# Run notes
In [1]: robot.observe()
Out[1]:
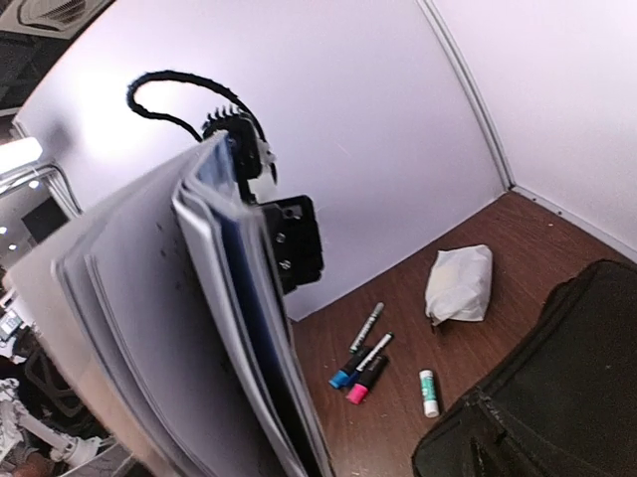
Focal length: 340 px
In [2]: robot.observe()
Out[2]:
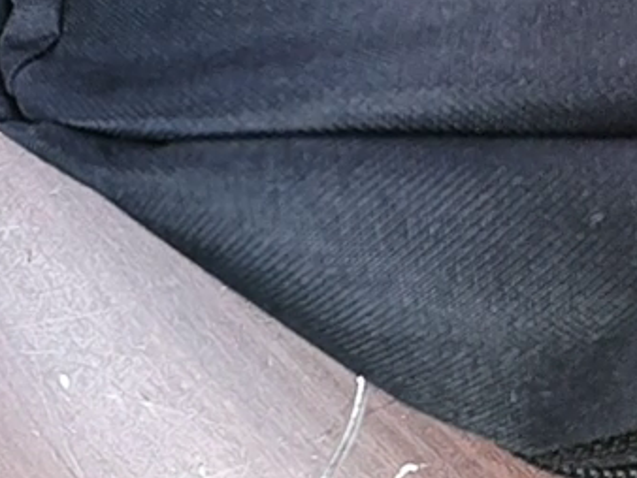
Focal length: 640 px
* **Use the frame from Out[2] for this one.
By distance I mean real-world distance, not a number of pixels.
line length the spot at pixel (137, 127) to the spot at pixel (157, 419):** 8.7 cm
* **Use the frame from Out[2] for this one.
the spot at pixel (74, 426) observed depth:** 17.7 cm
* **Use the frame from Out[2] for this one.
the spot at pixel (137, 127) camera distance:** 12.7 cm
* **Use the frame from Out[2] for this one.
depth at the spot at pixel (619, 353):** 9.3 cm
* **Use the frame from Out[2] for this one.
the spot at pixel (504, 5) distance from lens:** 10.8 cm
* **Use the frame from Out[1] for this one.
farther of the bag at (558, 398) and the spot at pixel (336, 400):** The spot at pixel (336, 400)
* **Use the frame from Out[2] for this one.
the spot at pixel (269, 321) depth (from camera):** 16.8 cm
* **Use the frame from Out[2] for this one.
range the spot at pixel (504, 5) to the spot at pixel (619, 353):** 6.4 cm
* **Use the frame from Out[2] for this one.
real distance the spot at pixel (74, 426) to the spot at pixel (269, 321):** 7.0 cm
